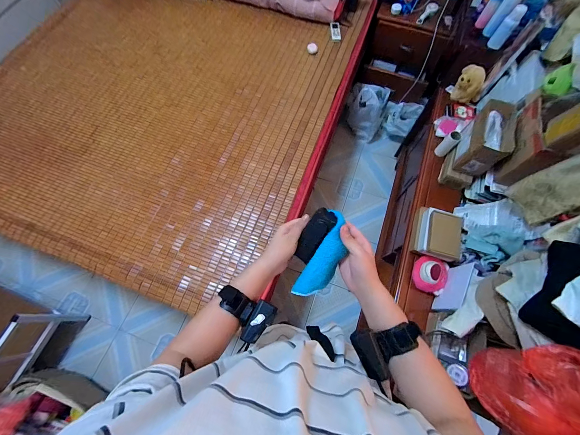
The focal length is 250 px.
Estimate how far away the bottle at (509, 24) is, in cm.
88.4
